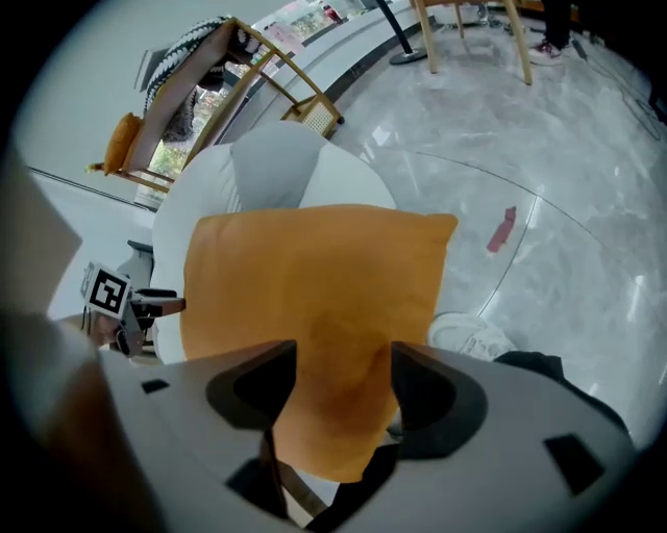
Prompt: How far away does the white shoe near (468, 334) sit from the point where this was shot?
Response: 20.7 cm.

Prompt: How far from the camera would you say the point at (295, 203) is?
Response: 30.9 cm.

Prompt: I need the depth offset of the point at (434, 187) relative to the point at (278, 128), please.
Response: 6.1 cm.

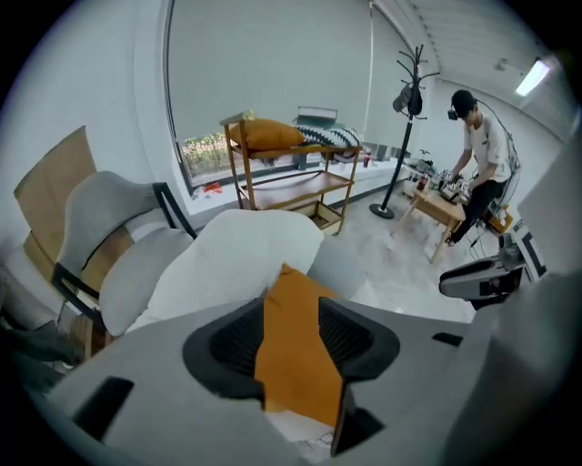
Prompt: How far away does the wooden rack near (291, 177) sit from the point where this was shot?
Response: 84.5 cm.

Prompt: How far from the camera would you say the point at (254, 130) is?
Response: 32.8 cm.

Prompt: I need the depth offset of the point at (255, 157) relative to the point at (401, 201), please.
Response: -120.3 cm.

